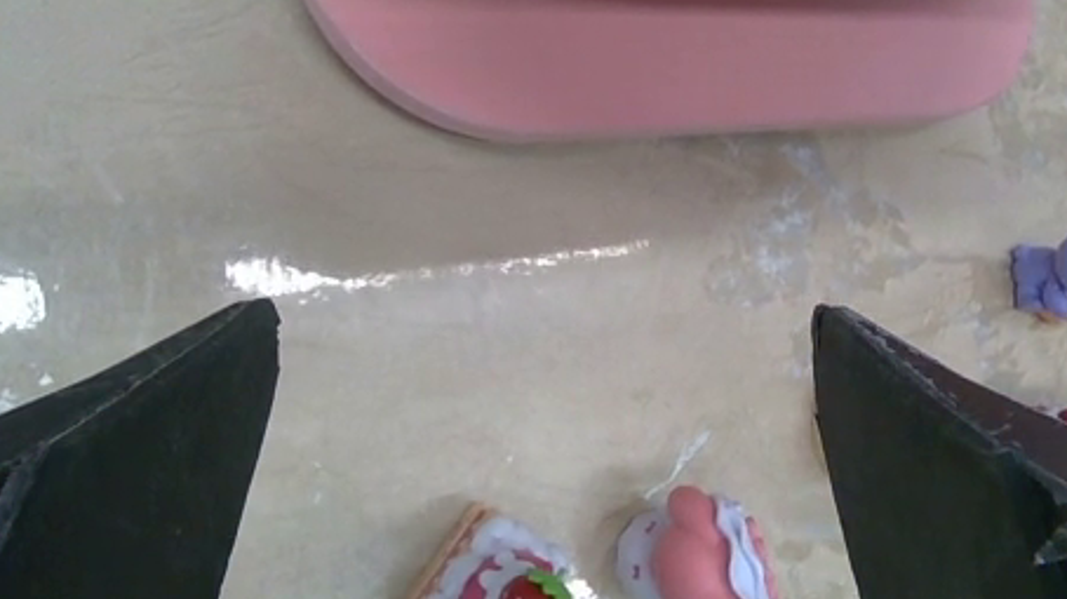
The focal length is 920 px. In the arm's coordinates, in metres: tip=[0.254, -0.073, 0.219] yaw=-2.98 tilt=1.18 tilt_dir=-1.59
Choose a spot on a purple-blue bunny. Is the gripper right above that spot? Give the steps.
Purple-blue bunny: pixel (1058, 280)
Where the gripper would land: (333, 395)
Gap right in the picture: about 0.352 m
Gap up in the picture: about 0.062 m
Picture right, in the arm's axes = (cos(yaw), sin(yaw)) = (cos(-2.98), sin(-2.98)) = (-0.987, -0.161)
Picture up, in the arm's axes = (-sin(yaw), cos(yaw)) = (0.161, -0.987)
Move = gap right * picture right + gap up * picture up = 0.352 * (-0.987, -0.161) + 0.062 * (0.161, -0.987) = (-0.337, -0.118) m
Goal = tip + move = (0.254, -0.073) + (-0.337, -0.118) = (-0.083, -0.191) m
Distance to move = sqrt((-0.337)^2 + (-0.118)^2) = 0.357 m
Lined up (within 0.02 m)? 0.357 >= 0.02, so no
